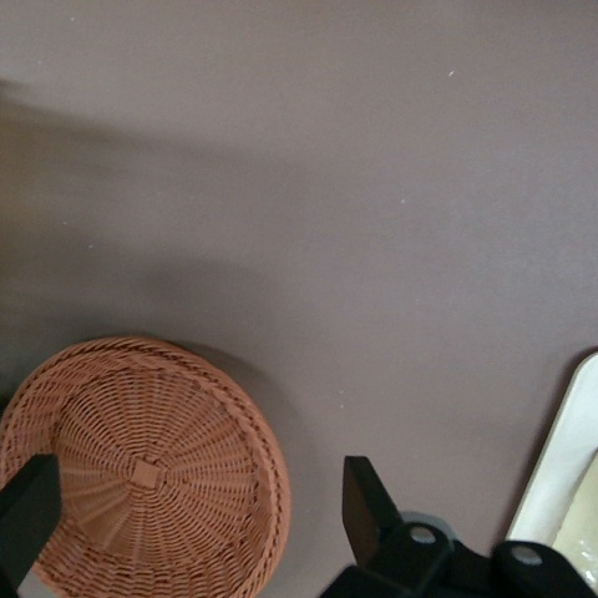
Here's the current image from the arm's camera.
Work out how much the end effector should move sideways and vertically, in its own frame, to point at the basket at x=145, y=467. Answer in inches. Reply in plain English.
Move 3.3 in to the left and 6.4 in down.
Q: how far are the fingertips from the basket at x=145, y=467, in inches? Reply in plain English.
It measures 13.8 in.
